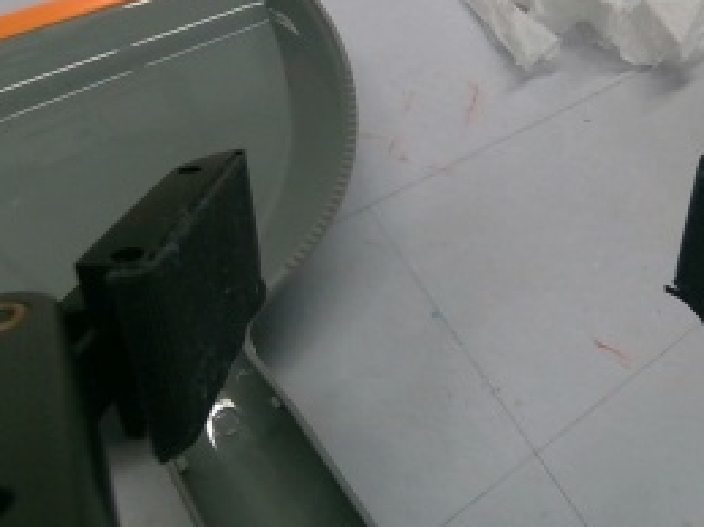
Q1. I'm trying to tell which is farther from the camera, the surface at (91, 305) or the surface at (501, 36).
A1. the surface at (501, 36)

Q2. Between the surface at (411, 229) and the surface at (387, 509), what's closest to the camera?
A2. the surface at (387, 509)

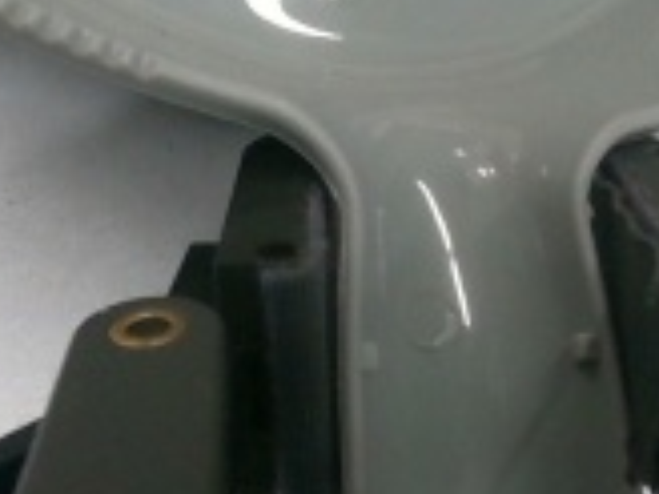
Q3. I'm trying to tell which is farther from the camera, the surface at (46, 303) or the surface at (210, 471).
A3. the surface at (46, 303)

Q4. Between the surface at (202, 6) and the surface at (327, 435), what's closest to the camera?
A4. the surface at (327, 435)

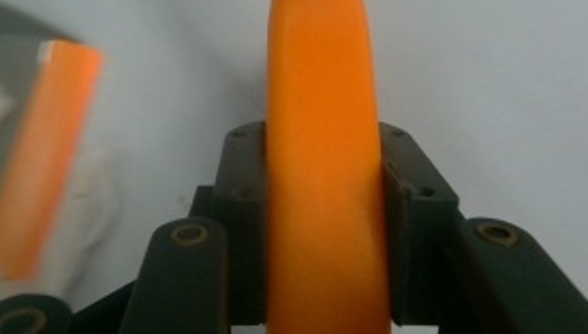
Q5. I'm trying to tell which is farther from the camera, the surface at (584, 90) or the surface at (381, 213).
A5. the surface at (584, 90)

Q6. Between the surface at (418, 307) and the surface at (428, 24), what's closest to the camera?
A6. the surface at (418, 307)

